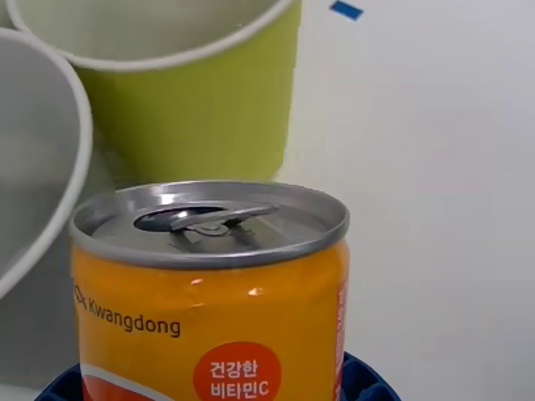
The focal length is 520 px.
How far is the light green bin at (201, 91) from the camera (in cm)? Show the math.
Physical span: about 17.7 cm
Opposite edges: (15, 26), (298, 26)
Span in the image = 298 - 15 = 283 px
Depth = focal length * physical span / span in the image = 520 * 17.7 / 283 = 32.5 cm
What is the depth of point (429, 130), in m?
0.507
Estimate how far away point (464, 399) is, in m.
0.381
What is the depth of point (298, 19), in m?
0.338
